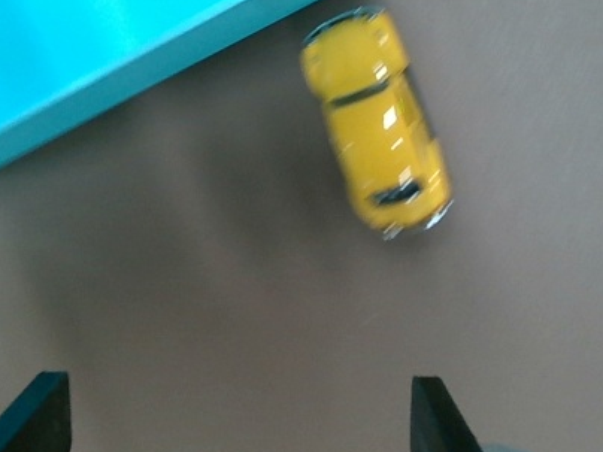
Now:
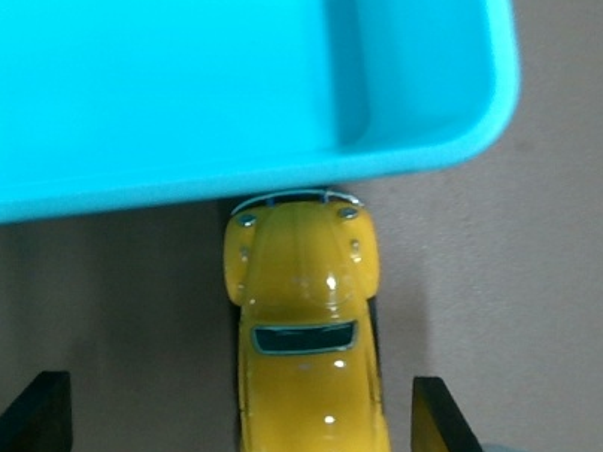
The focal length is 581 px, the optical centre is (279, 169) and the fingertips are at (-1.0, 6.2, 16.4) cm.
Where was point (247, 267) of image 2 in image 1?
[319, 69]
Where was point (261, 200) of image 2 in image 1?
[320, 28]
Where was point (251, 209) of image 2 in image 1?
[315, 36]
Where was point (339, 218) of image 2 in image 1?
[366, 21]
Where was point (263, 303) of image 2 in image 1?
[331, 86]
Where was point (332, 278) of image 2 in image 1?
[370, 58]
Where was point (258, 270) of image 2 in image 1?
[325, 68]
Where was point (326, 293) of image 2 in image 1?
[369, 68]
